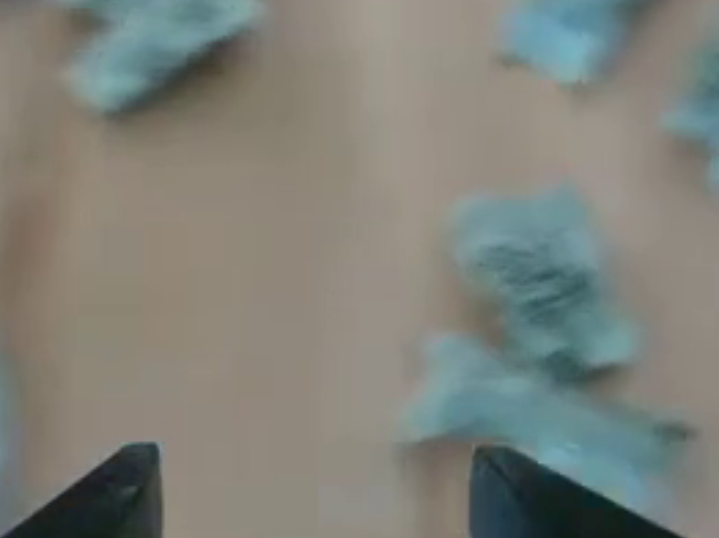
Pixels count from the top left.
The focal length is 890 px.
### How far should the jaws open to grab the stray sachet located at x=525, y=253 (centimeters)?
2.8cm wide.

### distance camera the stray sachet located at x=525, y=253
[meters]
0.205m from the camera.

